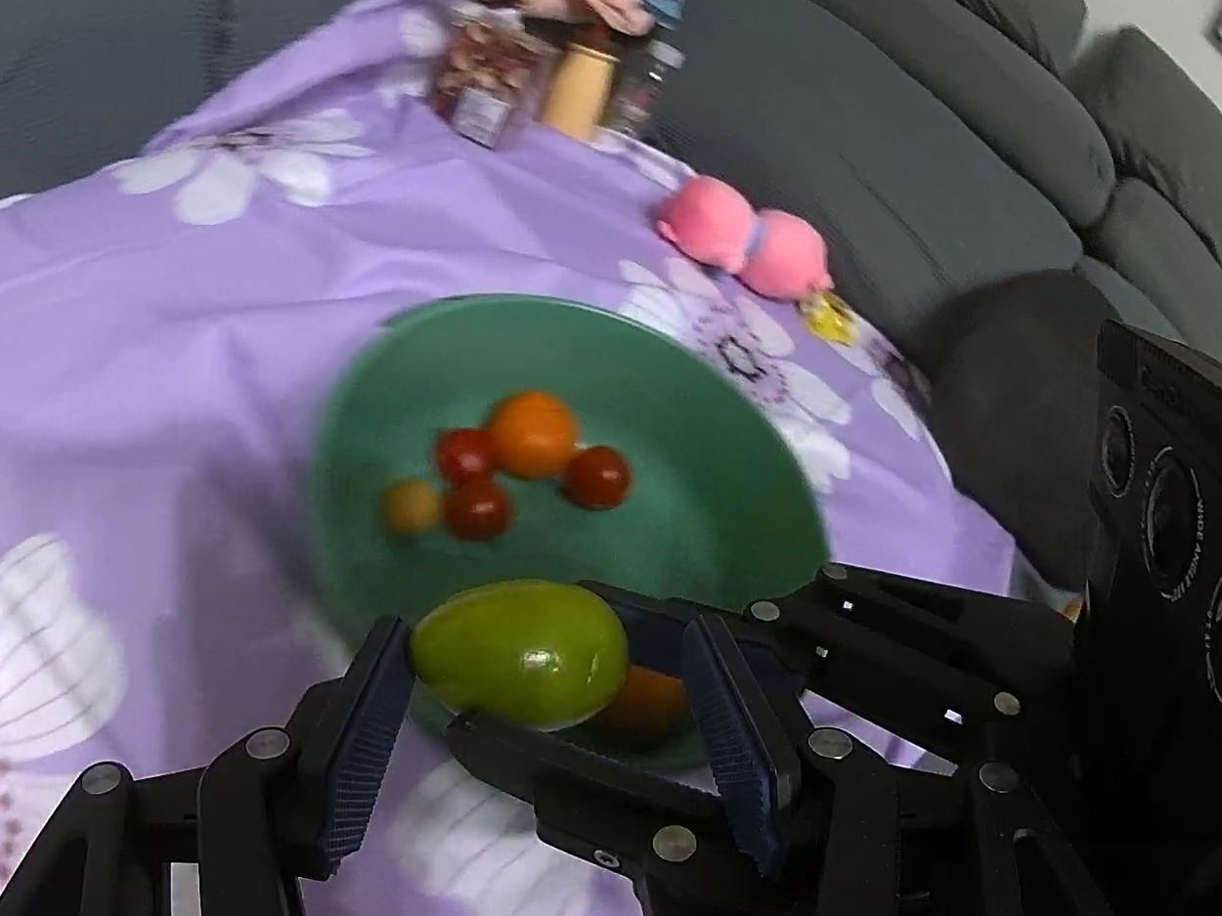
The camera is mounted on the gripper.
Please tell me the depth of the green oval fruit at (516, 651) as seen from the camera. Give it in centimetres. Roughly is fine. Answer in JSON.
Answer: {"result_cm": 11}
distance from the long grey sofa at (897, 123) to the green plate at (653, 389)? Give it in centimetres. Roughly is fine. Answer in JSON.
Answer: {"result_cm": 61}
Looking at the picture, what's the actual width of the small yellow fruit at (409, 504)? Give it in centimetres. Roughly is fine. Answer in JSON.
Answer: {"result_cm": 3}
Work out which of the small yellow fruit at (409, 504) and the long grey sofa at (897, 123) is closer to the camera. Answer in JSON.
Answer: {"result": "small yellow fruit"}
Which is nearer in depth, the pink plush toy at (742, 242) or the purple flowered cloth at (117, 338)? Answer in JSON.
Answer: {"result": "purple flowered cloth"}
